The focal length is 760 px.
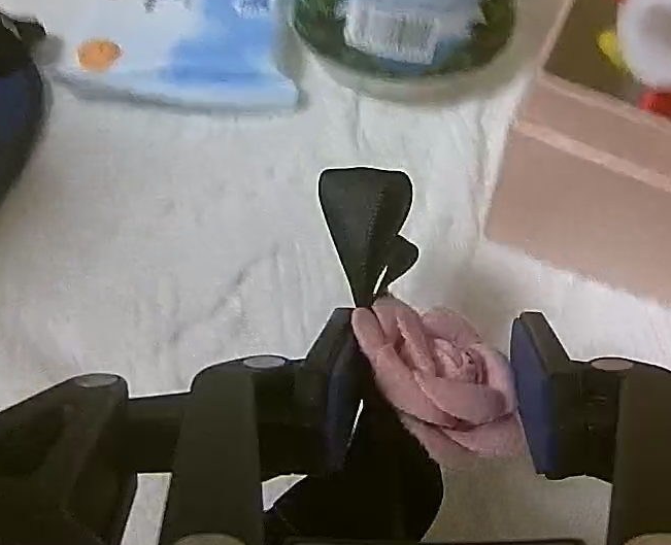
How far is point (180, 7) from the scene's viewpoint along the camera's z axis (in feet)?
0.92

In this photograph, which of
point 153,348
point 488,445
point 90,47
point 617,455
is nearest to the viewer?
point 617,455

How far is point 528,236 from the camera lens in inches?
8.91

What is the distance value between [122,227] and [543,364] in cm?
16.8

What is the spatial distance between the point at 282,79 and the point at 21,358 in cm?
13.1

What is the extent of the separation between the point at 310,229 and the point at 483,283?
0.06 m

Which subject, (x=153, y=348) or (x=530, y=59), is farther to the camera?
(x=530, y=59)

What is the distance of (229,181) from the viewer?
0.822ft

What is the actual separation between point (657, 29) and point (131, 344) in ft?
0.56

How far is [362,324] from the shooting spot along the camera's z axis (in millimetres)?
130

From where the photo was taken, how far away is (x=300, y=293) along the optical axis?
8.95 inches

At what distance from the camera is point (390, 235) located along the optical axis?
0.14 m

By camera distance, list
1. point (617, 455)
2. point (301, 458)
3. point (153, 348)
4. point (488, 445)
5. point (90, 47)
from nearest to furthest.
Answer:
point (617, 455)
point (301, 458)
point (488, 445)
point (153, 348)
point (90, 47)

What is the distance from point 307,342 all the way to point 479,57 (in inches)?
4.55

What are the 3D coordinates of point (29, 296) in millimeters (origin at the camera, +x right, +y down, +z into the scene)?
(-95, 10, 224)

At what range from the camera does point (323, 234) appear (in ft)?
0.78

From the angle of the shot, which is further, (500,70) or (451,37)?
(500,70)

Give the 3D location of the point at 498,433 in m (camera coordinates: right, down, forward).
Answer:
(0.027, 0.028, 0.127)

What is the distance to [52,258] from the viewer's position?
23.3cm

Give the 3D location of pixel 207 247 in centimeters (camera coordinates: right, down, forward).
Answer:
(-4.0, -0.7, 23.6)

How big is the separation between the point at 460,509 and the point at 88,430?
130 mm

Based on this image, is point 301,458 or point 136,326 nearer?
point 301,458

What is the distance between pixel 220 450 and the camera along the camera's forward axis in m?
0.08
